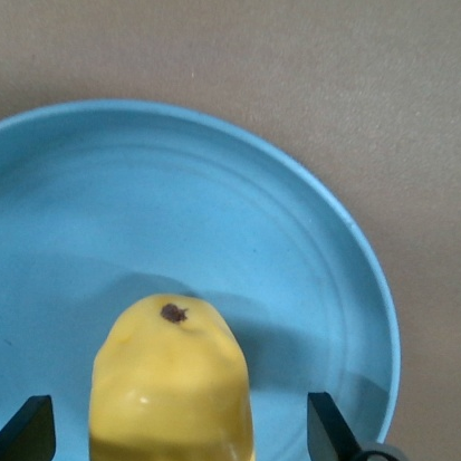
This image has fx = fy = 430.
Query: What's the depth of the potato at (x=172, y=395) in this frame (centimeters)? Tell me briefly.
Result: It's about 11.6 cm away.
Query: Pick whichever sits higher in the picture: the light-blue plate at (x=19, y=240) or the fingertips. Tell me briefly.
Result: In the picture, the light-blue plate at (x=19, y=240) appears higher than the fingertips.
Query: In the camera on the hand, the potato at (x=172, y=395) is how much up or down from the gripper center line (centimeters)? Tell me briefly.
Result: About 2.7 cm up.
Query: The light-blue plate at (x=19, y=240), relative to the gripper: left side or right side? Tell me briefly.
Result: I'd say left.
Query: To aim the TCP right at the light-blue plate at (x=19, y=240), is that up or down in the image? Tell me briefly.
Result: Up, in its own frame.
